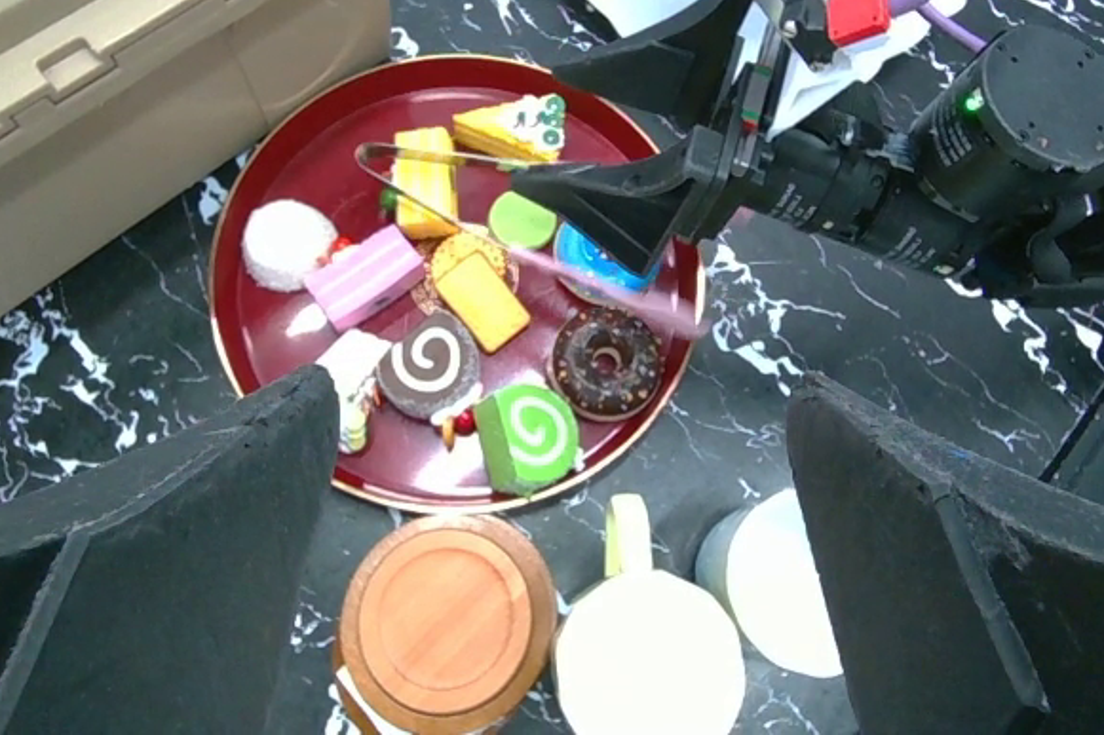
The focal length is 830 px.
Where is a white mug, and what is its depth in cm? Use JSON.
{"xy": [757, 568], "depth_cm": 39.9}
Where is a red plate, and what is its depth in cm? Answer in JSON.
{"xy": [405, 473], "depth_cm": 47.8}
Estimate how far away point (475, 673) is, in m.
0.415
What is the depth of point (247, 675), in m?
0.110
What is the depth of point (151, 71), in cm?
38.8
